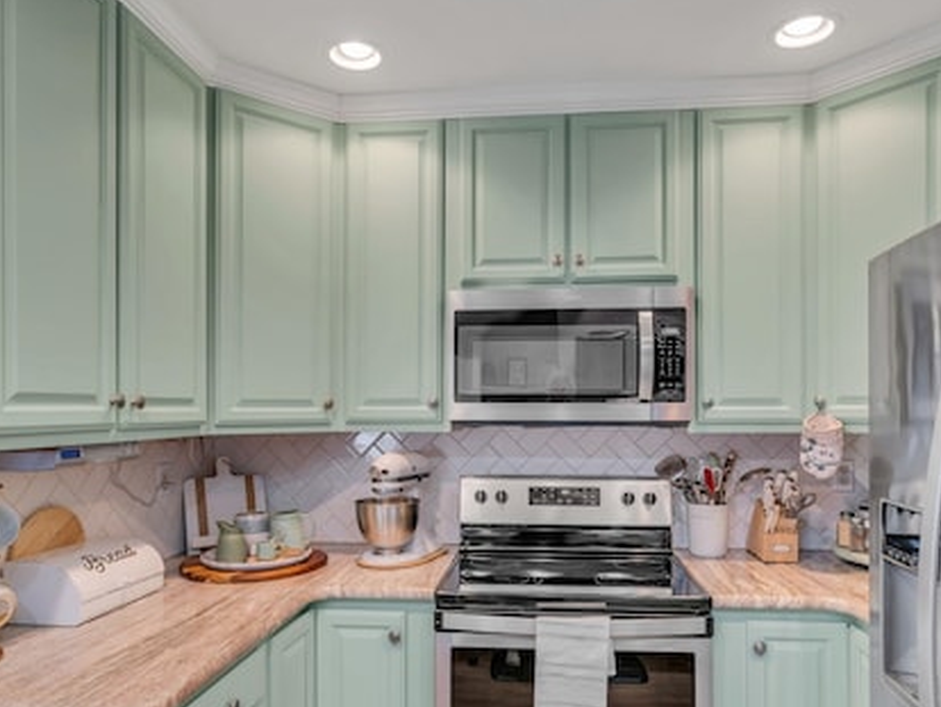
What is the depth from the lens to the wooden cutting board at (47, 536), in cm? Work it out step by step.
Edges: (8, 554), (85, 531)
True size across the line of sight ≈ 20.9 cm
Apparent size = √((85 - 8)² + (554 - 531)²) = 80 px
Focal length ≈ 680 px
Distance from the camera = focal length · true size / apparent size = 680 · 20.9 / 80 = 177.6 cm
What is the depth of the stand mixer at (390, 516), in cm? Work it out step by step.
Edges: (400, 450), (400, 568)
True size across the line of sight ≈ 38.6 cm
Apparent size = 568 - 450 = 118 px
Distance from the camera = focal length · true size / apparent size = 680 · 38.6 / 118 = 222.4 cm
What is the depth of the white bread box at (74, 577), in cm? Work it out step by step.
Edges: (16, 599), (164, 562)
True size across the line of sight ≈ 35.5 cm
Apparent size = √((164 - 16)² + (599 - 562)²) = 153 px
Distance from the camera = focal length · true size / apparent size = 680 · 35.5 / 153 = 157.8 cm
